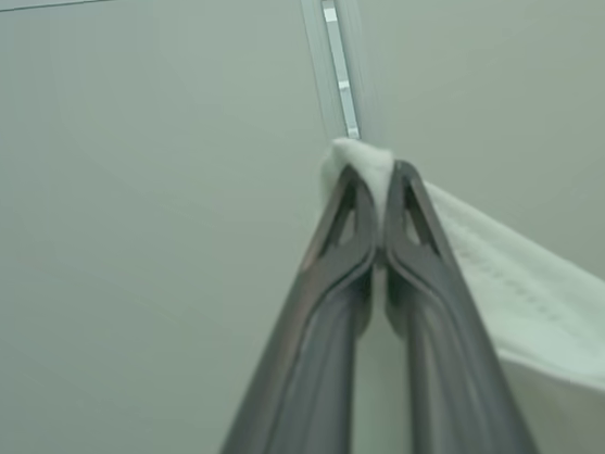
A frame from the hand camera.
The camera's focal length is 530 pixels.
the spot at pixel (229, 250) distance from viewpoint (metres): 0.670
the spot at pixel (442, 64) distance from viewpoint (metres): 0.696
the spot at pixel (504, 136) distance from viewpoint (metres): 0.702
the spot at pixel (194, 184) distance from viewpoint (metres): 0.668
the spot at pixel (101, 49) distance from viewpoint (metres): 0.666
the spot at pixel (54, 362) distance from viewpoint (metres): 0.658
